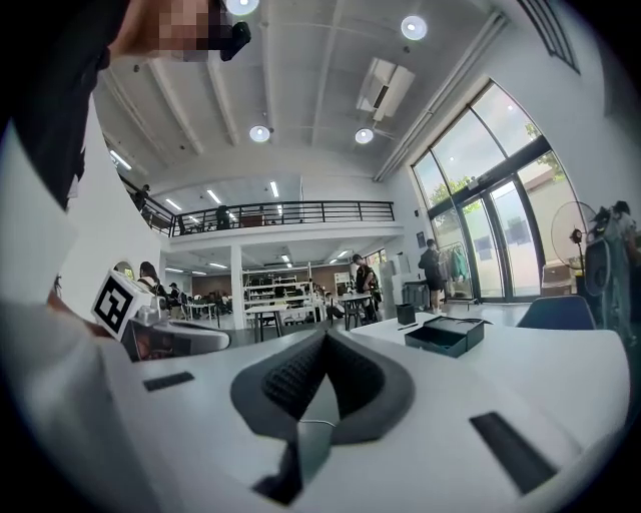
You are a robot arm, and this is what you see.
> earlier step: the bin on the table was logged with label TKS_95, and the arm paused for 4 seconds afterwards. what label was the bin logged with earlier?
the bin was logged with label TKS_95.
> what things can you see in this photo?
there's a white table with an open dark box on it, a dark blue chair, a standing fan, some people, tall glass doors and a balcony with a black railing.
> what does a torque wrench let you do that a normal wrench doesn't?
it lets you tighten a bolt to a specific set torque so you don't over- or under-tighten it.
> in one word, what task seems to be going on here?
unclear
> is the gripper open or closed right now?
the dark jaws look closed or nearly so at the tips, with a gap between them lower down.
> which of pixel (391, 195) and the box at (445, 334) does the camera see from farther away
pixel (391, 195)
